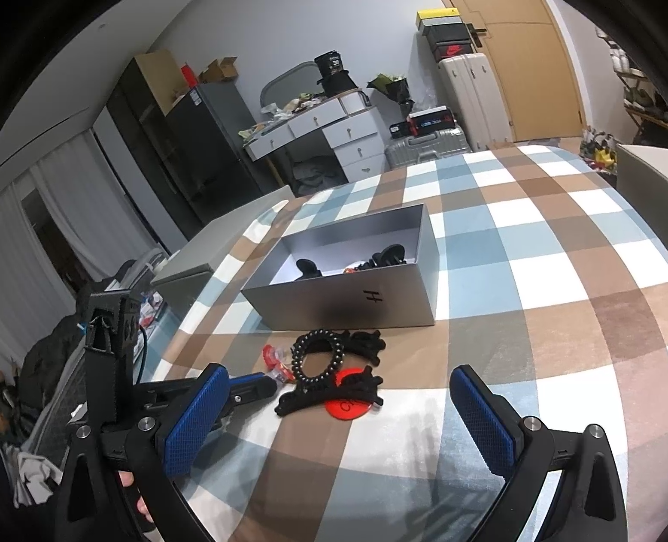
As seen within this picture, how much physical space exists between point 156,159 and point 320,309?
2830 mm

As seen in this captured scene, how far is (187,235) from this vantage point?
2654 mm

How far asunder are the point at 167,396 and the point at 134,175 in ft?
10.51

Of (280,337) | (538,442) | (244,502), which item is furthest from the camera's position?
(280,337)

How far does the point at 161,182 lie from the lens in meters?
2.24

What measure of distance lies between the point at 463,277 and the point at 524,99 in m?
2.20

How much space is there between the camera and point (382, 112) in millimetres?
1737

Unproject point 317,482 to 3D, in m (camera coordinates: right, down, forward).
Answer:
(-0.012, 0.141, 0.136)

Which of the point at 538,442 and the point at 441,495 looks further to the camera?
the point at 441,495

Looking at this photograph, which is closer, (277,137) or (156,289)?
(156,289)

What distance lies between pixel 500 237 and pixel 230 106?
231.8 centimetres

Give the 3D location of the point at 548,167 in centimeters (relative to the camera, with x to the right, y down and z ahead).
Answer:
(35.6, -18.3, 30.9)

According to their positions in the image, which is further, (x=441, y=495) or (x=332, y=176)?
(x=332, y=176)

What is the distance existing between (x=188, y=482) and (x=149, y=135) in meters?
2.91

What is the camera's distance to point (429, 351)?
185 millimetres

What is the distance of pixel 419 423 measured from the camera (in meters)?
0.14

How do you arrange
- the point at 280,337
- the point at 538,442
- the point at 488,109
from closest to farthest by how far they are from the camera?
1. the point at 538,442
2. the point at 280,337
3. the point at 488,109

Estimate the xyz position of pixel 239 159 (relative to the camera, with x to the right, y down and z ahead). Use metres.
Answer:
(-0.741, -0.882, 1.856)

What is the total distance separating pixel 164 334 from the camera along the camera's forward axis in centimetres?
77.2

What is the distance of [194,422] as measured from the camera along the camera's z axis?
7.1 centimetres

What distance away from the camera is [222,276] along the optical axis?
48.4 centimetres

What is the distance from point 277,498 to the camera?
132mm

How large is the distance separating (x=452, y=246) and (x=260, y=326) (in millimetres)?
244
